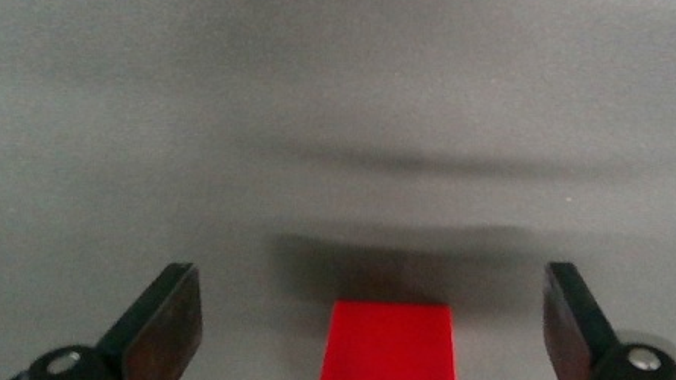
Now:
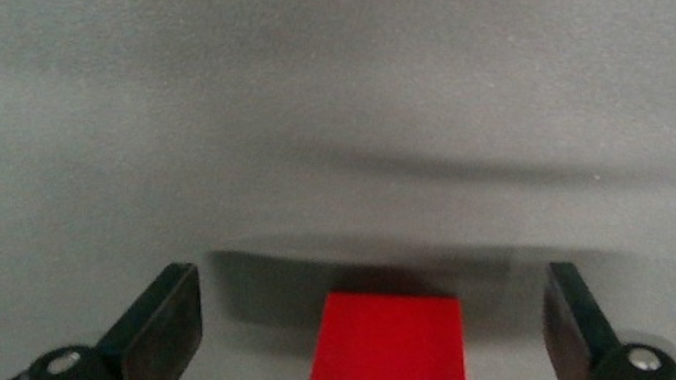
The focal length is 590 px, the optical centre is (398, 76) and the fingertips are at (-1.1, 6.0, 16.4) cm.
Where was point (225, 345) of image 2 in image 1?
[240, 340]
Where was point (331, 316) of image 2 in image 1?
[338, 322]
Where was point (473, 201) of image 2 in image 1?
[468, 195]
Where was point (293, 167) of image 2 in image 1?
[305, 168]
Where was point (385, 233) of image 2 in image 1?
[388, 226]
